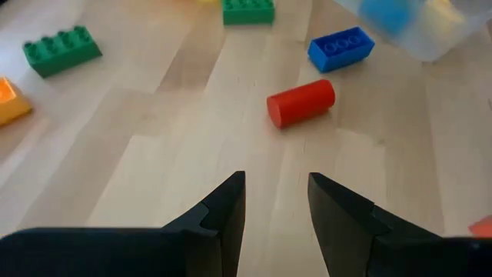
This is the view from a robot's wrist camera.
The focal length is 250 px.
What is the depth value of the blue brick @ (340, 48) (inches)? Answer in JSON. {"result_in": 11}
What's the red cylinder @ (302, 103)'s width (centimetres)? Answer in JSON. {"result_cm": 3}
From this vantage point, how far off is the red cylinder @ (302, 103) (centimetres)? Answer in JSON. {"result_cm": 23}
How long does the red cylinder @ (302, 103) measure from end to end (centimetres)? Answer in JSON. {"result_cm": 7}
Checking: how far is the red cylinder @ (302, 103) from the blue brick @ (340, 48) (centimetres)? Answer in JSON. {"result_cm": 9}
